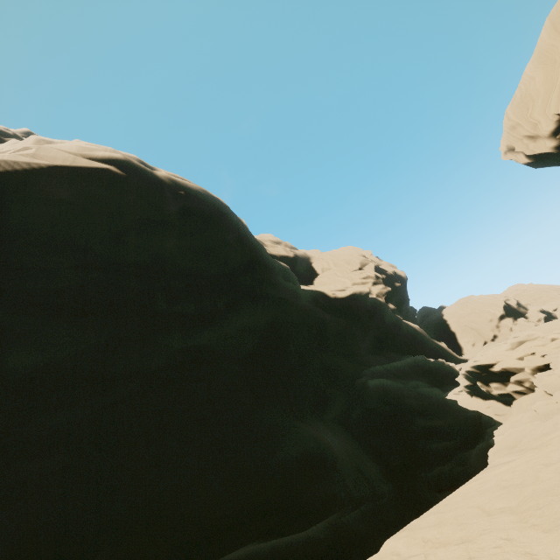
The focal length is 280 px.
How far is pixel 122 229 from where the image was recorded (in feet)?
68.3

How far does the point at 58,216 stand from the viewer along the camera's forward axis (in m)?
17.9

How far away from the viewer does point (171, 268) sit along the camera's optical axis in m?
23.8

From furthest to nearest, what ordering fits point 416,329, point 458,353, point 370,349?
point 458,353 → point 416,329 → point 370,349

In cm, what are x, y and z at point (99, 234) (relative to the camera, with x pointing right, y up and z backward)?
(-1265, 316, -1961)

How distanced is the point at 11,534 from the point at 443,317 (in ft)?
211

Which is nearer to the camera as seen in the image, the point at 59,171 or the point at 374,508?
the point at 59,171

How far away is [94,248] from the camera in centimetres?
1931

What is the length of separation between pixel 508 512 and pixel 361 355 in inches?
1225

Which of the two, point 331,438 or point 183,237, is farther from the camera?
point 183,237

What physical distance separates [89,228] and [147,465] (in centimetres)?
1527

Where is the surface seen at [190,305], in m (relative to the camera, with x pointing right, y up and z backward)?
(-6.88, -1.98, -21.47)

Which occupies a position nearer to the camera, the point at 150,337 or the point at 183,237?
the point at 150,337

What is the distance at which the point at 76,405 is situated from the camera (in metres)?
13.6

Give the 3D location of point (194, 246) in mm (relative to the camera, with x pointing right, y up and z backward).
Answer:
(-7779, 3072, -25531)

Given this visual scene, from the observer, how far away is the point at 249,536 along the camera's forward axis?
13.3 m

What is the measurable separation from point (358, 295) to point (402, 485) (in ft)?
78.6

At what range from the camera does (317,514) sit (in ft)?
48.5

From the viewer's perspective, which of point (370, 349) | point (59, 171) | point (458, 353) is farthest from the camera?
point (458, 353)

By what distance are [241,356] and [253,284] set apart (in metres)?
6.82

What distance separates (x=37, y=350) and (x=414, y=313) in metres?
67.9

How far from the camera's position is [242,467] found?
1588 cm

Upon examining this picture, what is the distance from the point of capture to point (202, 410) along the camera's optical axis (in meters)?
17.7
